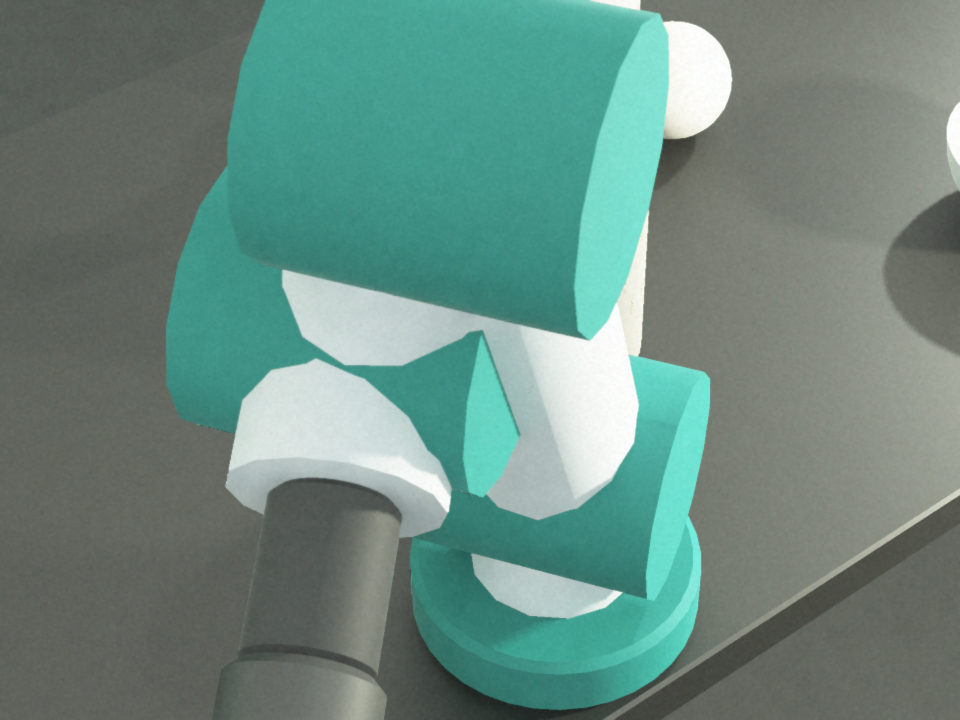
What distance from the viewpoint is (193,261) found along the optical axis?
0.76m

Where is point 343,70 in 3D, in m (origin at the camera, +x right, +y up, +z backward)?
(-0.041, 0.088, -0.645)

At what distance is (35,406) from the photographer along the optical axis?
1.13 meters

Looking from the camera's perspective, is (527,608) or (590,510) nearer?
(590,510)

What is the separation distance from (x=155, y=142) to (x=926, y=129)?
0.46m

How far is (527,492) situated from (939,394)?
33.1cm

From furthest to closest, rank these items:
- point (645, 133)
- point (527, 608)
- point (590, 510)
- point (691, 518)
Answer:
point (691, 518) > point (527, 608) > point (590, 510) > point (645, 133)

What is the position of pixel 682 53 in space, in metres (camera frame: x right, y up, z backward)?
(0.117, 0.177, -1.229)

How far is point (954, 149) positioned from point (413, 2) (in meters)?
0.60

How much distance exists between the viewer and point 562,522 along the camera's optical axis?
91.4cm

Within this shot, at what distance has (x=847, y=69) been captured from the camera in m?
1.32

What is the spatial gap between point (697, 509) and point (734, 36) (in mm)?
397

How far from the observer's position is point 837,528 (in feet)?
3.48

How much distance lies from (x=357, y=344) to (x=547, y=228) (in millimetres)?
119

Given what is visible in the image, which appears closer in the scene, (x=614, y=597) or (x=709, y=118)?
(x=614, y=597)

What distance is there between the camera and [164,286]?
46.95 inches

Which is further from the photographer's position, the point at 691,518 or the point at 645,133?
the point at 691,518

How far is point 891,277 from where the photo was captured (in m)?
1.19

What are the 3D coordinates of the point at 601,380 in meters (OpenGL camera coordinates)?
(0.047, -0.008, -0.818)

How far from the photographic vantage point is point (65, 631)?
1.02m

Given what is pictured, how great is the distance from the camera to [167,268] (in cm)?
120.3

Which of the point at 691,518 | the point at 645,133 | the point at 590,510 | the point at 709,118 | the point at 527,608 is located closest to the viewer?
the point at 645,133

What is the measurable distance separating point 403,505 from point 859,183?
0.57 m
